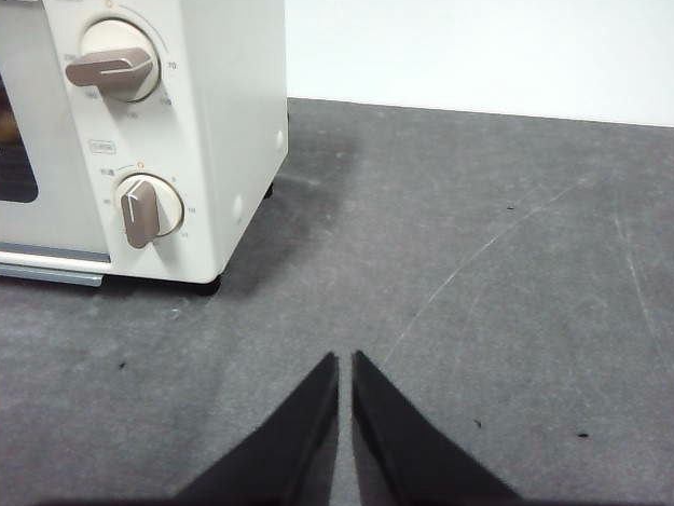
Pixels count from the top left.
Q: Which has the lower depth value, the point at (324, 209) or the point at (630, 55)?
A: The point at (324, 209).
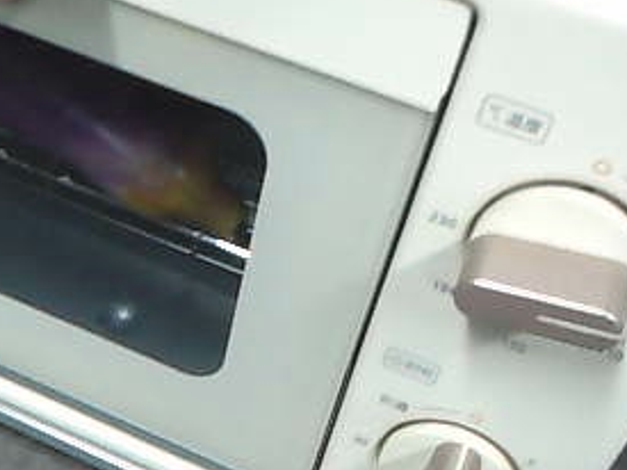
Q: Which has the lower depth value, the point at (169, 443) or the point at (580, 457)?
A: The point at (580, 457).
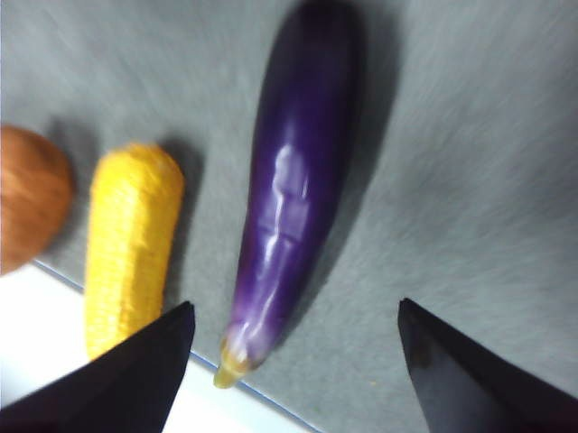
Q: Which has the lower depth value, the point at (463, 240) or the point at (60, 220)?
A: The point at (463, 240).
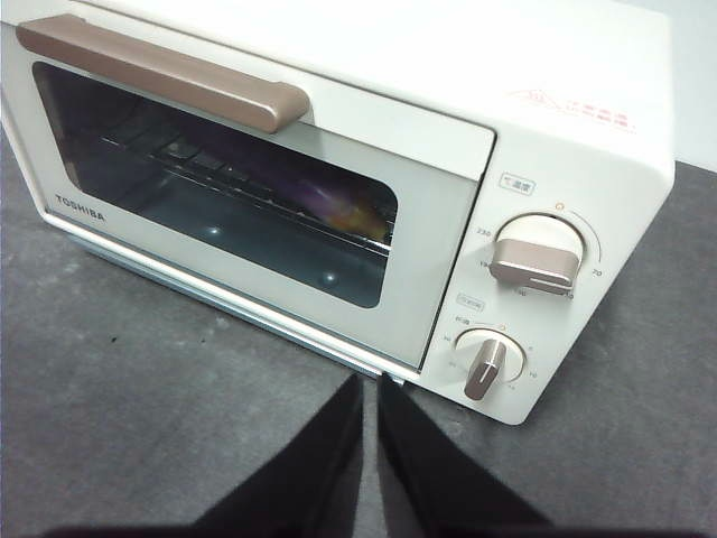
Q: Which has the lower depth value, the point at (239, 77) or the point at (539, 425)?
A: The point at (239, 77).
